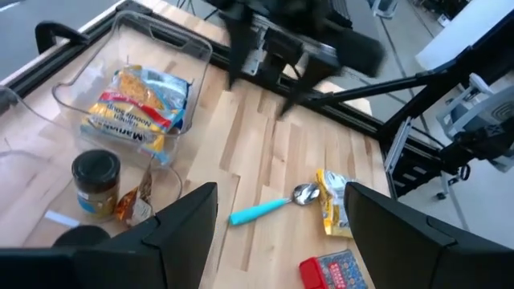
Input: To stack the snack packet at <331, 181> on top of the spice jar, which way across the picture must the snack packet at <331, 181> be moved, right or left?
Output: left
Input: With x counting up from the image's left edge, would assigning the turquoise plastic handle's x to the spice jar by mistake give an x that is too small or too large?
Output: too large
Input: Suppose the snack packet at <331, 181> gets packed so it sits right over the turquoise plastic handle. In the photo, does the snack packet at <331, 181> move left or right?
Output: left
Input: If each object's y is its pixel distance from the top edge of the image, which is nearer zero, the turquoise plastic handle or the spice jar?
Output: the spice jar
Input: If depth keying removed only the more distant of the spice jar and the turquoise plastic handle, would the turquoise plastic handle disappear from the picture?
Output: yes
